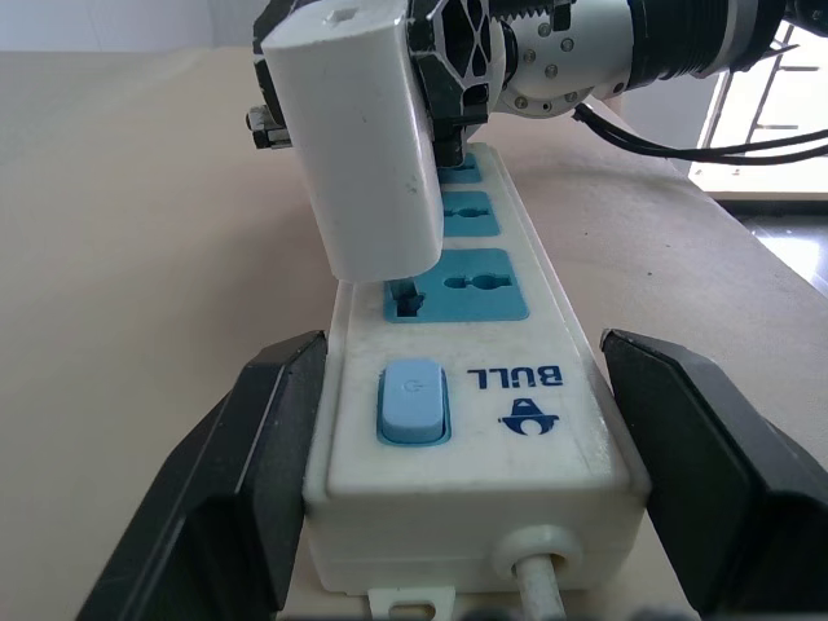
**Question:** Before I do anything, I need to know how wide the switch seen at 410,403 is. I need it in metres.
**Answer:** 0.013 metres

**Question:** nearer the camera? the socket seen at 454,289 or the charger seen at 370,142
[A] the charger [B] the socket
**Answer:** [A]

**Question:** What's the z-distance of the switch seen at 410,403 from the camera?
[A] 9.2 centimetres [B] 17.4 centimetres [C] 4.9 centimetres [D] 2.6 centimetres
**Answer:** [A]

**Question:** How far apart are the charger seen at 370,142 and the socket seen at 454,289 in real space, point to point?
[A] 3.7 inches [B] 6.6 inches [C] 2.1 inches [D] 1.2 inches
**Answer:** [C]

